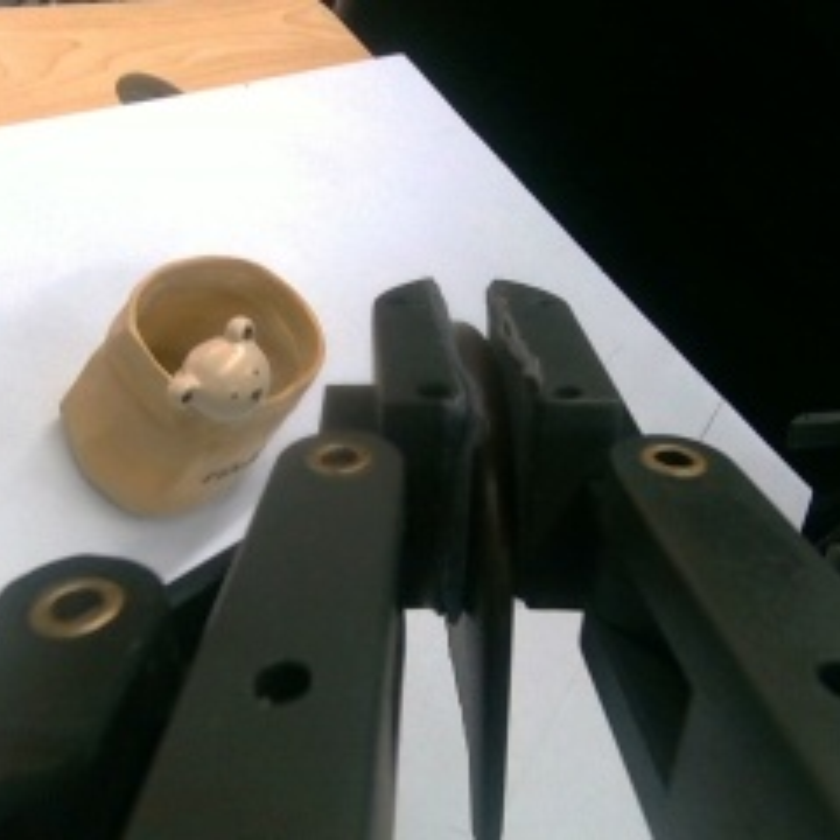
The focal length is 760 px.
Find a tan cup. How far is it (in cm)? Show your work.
Location: (162, 456)
Endpoints: (106, 491), (270, 273)
Span in the image = √((270 - 106)² + (491 - 273)²) = 273 px
Real span ≈ 10.4 cm
Depth = focal length · real span / span in the image = 760 · 10.4 / 273 = 29.0 cm
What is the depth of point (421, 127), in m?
0.59
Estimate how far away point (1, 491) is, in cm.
27.9
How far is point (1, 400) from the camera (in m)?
0.30
